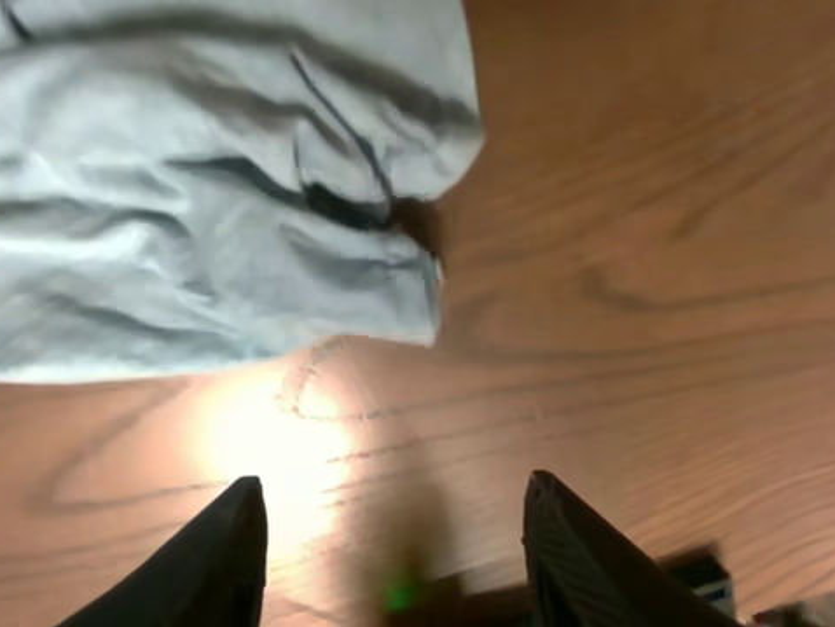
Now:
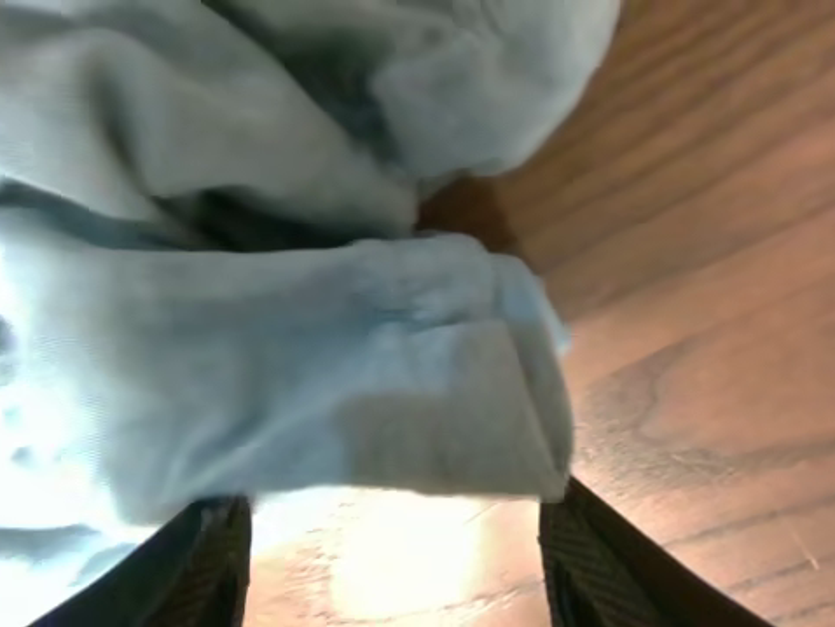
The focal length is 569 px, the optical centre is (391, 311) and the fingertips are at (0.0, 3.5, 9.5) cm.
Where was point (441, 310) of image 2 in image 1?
[398, 262]
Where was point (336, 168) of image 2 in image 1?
[363, 188]
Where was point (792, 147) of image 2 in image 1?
[545, 217]
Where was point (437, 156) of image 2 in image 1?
[402, 189]
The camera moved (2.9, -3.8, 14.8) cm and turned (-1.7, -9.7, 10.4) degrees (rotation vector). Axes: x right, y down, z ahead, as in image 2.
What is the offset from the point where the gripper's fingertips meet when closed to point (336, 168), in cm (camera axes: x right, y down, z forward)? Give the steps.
Match in image 1: (363, 188)
Lens distortion: small
Without the rotation = (363, 188) rotated by (1.7, 9.7, -10.4) degrees = (436, 168)
Parallax in x = 436 - 336 = 100 px
Pixels from centre = 436 - 391 = 45 px
Depth = (focal length * move right - pixels from centre * move ahead) / parallax = (569 * 2.9 - 45 * 14.8) / 100 = (1650.1 - 666) / 100 = 984.1 / 100 = 9.8 cm
Right of the camera = (x - centre x) * depth / focal length = (336 - 391) * 9.8 / 569 = -0.9 cm
Down from the camera = (y - centre y) * depth / focal length = (168 - 311) * 9.8 / 569 = -2.5 cm
Offset = (right, down, depth) - fingertips = (-0.9, -2.5, 9.8) - (0.0, 3.5, 9.5) = (-0.9, -6.0, 0.3) cm
Between the fingers? no
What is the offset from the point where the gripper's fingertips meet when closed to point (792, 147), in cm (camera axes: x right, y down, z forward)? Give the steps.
Match in image 1: (545, 217)
Lens distortion: small
Without the rotation = (545, 217) rotated by (1.7, 9.7, -10.4) degrees = (632, 156)
Parallax in x = 632 - 792 = -160 px
Pixels from centre = 632 - 391 = 241 px
Depth = (focal length * move right - pixels from centre * move ahead) / parallax = (569 * 2.9 - 241 * 14.8) / (-160) = (1650.1 - 3566.8) / (-160) = -1916.7 / (-160) = 12.0 cm
Right of the camera = (x - centre x) * depth / focal length = (792 - 391) * 12.0 / 569 = 8.5 cm
Down from the camera = (y - centre y) * depth / focal length = (147 - 311) * 12.0 / 569 = -3.5 cm
Offset = (right, down, depth) - fingertips = (8.5, -3.5, 12.0) - (0.0, 3.5, 9.5) = (8.5, -7.0, 2.5) cm
Between the fingers? no
